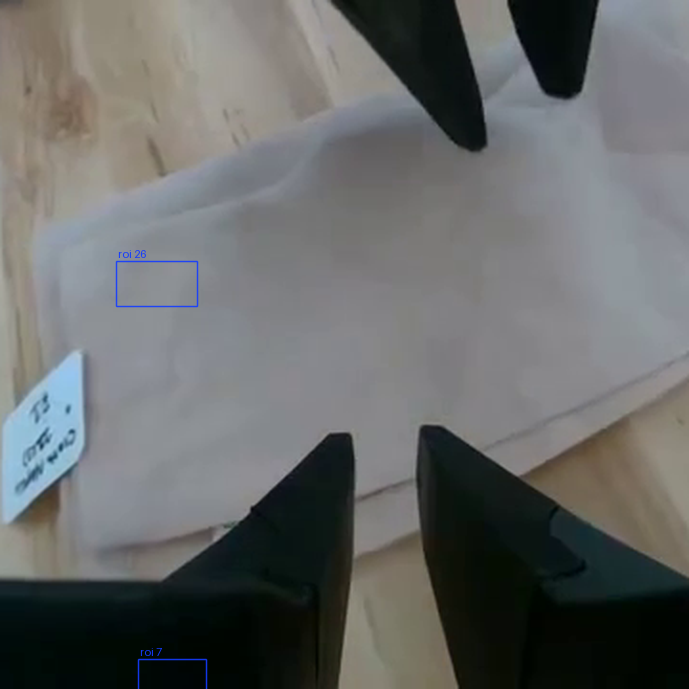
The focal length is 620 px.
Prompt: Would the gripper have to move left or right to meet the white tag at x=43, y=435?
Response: left

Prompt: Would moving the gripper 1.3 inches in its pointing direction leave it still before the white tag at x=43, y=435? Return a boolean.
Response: True

